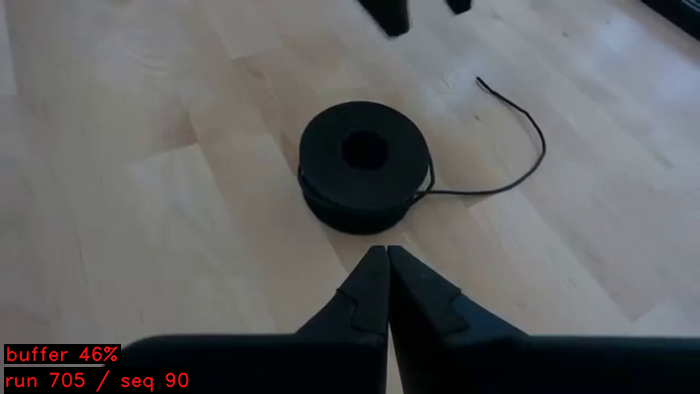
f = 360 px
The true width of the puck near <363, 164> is 66 mm.
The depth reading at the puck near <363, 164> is 200 mm.
